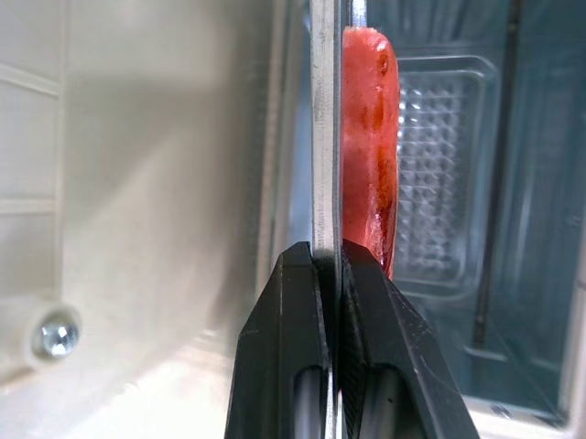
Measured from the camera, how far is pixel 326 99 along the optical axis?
7.7cm

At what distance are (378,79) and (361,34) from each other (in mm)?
12

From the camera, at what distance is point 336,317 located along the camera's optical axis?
0.249 ft

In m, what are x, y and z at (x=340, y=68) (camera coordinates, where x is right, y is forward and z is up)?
(0.011, 0.077, 0.032)

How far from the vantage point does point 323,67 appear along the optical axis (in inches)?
3.04

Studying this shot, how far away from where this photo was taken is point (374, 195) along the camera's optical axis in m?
0.10

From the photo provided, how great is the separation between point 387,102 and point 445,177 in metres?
0.34

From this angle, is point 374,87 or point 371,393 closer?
point 371,393

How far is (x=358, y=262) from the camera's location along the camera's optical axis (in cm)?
8.1

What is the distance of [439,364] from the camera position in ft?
0.20

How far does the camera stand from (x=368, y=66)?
0.10 metres

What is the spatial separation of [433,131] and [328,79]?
13.40 inches

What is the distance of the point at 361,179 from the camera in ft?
0.32

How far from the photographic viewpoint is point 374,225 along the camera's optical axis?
0.10 m

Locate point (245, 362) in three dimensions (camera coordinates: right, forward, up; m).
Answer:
(-0.007, 0.060, -0.024)

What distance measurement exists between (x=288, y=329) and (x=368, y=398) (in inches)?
0.68

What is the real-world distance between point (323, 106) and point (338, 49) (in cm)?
1.2

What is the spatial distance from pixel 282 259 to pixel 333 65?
4.5 centimetres

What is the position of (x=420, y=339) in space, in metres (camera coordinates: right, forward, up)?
(0.023, 0.062, -0.021)
